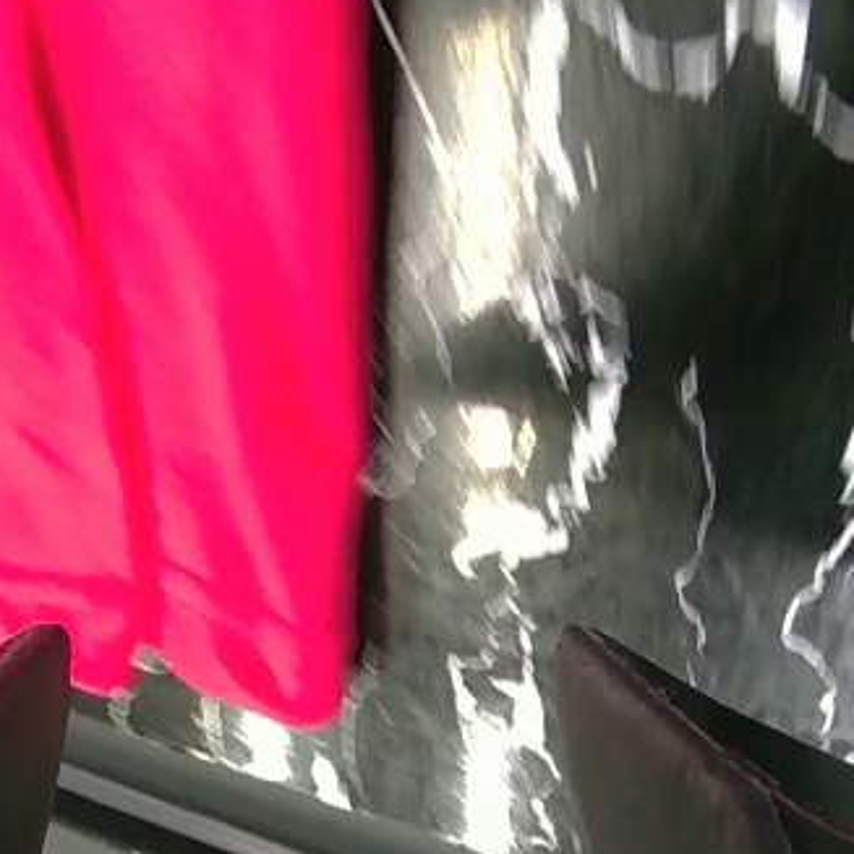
Is the crimson fabric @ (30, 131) to the gripper's left or to its right?
left
How far in front of the end effector tip, along its axis, is the crimson fabric?
92 mm
